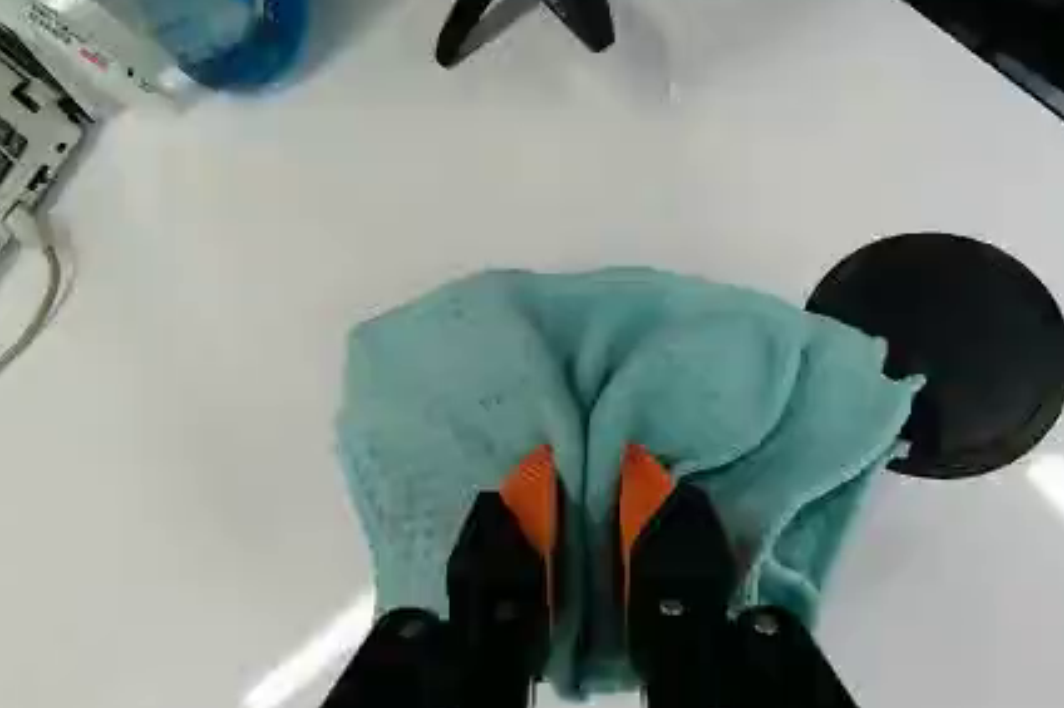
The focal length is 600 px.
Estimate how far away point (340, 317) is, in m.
0.27
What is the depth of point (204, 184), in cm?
30.0
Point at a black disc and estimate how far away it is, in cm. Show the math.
Position in the image: (969, 320)
Edges: (895, 236), (1013, 461)
Size in pixels = sqrt((1013 - 895)**2 + (461 - 236)**2) = 254 px
Real size ~ 8.8 cm
Distance = focal length * real size / size in pixels = 600 * 8.8 / 254 = 20.8 cm
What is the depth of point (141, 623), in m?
0.26
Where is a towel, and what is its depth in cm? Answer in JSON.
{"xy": [764, 400], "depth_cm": 18.1}
